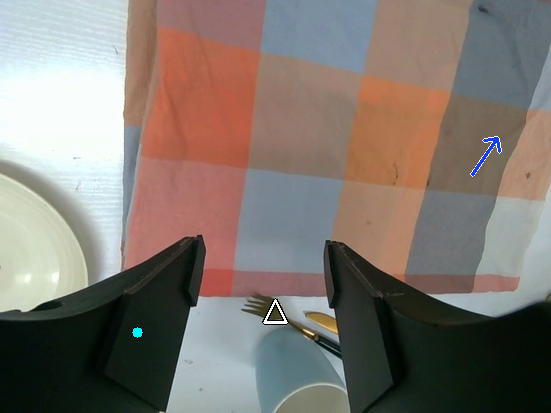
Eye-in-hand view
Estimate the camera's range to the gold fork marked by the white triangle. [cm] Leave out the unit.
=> 37.3
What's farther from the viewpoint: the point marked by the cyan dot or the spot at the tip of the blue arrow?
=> spot at the tip of the blue arrow
